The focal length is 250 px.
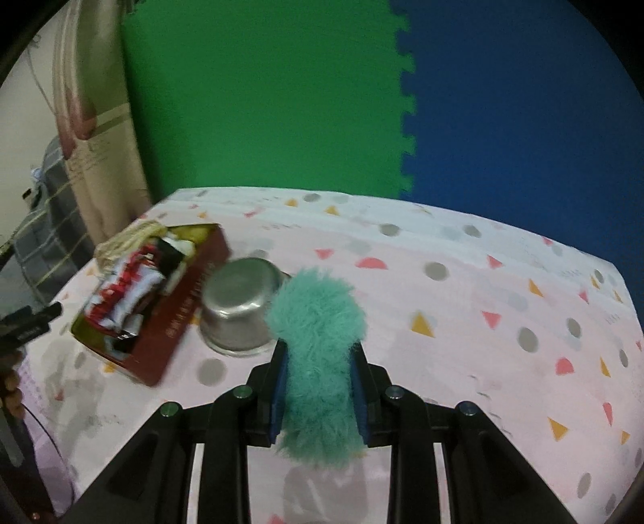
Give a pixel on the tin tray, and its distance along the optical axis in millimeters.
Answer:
(176, 322), 243 millimeters

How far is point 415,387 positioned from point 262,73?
54.5 cm

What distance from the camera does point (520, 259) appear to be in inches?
10.99

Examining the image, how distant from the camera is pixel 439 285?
0.27 metres

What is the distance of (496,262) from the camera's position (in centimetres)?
28.1

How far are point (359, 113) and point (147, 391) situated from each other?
496 millimetres

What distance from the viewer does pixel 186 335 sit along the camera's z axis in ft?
0.83

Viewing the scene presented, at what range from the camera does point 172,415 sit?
0.202 ft

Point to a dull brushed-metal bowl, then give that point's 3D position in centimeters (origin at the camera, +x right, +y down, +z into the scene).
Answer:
(237, 310), at (-7.6, 3.0, 22.3)

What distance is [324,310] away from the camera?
0.12m

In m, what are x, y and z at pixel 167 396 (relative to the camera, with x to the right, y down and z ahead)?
(-0.153, 0.119, 0.196)

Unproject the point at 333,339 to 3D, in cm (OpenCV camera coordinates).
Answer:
(0.7, 2.7, 10.8)

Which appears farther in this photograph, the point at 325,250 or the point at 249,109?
the point at 249,109

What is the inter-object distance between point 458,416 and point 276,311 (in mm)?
93

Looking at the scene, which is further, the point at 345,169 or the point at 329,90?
the point at 345,169

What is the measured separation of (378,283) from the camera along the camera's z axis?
0.28m

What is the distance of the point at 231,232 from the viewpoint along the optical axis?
1.305 ft

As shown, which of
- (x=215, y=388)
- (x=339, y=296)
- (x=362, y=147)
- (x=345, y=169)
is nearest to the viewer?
(x=339, y=296)

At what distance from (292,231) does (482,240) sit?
298 mm
